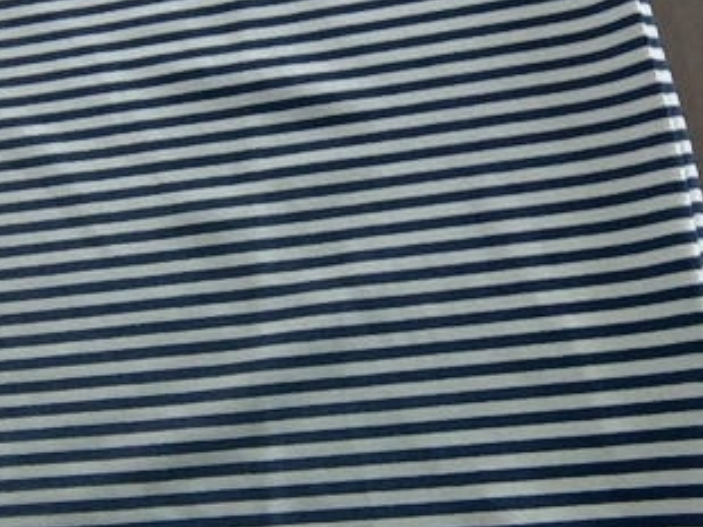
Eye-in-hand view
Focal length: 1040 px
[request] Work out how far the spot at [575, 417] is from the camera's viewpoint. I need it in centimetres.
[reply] 24.8 centimetres.
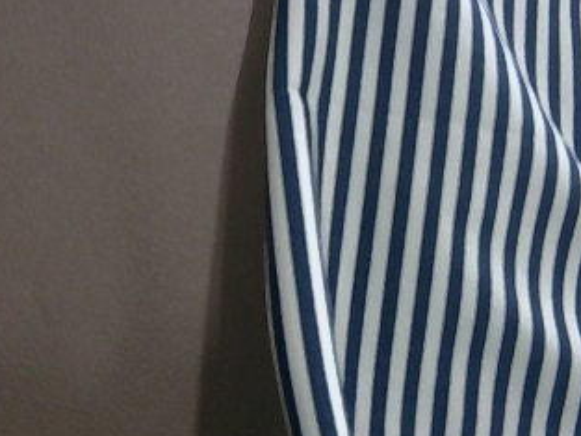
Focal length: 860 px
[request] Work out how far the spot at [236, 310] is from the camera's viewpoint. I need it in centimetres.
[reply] 16.8 centimetres.
